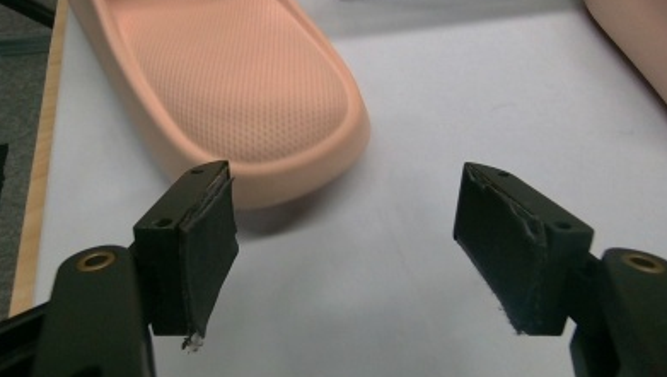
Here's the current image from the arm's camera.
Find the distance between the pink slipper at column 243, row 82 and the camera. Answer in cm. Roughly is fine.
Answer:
About 14 cm from the camera.
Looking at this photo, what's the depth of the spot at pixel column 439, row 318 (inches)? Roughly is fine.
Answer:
About 5 in from the camera.
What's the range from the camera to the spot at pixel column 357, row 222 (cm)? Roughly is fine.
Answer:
The depth is 15 cm.
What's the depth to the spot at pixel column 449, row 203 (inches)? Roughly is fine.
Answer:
About 6 in.
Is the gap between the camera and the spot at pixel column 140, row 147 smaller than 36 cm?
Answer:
yes
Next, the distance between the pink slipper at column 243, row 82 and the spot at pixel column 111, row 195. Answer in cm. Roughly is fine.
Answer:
Close to 7 cm.
